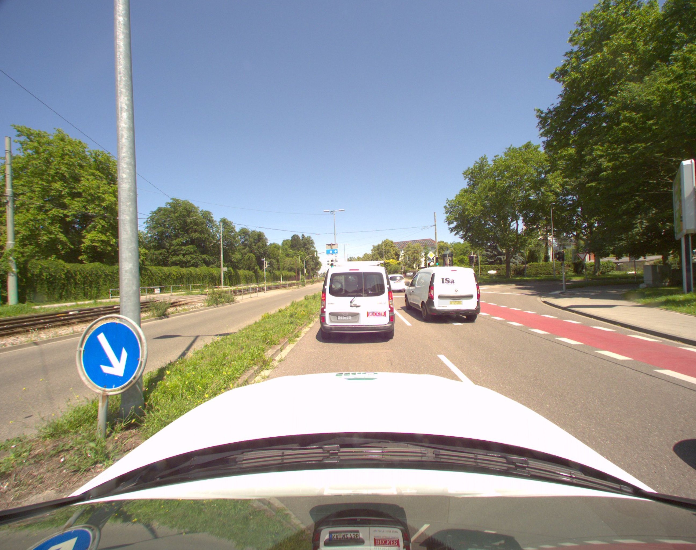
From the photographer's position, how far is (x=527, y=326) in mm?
7276

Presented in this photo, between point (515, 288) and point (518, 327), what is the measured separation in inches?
738

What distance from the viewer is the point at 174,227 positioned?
42894mm

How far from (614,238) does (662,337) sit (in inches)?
544

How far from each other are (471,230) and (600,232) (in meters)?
27.4

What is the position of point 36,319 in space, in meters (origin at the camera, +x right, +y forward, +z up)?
(-13.90, 11.43, -1.98)

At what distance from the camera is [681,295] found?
400 inches

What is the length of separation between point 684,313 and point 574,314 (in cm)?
261

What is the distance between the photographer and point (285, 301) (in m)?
16.3

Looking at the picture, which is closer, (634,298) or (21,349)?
(21,349)

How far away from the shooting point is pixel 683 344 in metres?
5.41

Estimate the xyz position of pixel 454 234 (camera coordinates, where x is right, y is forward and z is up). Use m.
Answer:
(17.48, 44.74, 6.54)

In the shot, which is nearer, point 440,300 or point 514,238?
point 440,300

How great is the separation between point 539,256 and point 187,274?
256 ft

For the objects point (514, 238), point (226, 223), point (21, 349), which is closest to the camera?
point (21, 349)

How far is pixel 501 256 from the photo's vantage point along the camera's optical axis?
5452 centimetres

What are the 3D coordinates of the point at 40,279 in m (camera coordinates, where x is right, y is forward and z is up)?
(-21.42, 17.88, -0.41)

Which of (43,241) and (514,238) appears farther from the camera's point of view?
(514,238)

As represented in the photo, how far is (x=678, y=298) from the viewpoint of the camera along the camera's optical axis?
9.89 meters

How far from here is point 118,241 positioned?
971 inches

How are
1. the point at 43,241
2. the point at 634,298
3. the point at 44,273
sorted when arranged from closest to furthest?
1. the point at 634,298
2. the point at 44,273
3. the point at 43,241

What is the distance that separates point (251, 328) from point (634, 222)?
21677mm

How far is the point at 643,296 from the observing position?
11.6m
